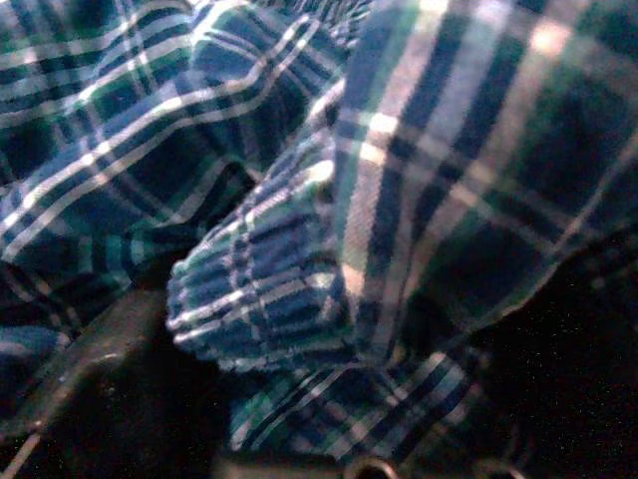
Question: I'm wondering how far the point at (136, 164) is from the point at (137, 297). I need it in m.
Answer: Around 0.021 metres, point to point.

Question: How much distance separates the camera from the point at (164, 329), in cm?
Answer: I'd estimate 6.2 centimetres.

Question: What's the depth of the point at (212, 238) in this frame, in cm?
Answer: I'd estimate 6.0 centimetres.

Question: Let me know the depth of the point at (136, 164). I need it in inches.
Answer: About 2.6 inches from the camera.

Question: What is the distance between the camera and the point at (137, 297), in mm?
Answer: Approximately 64 millimetres.

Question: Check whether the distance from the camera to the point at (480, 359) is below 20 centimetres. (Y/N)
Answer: Y

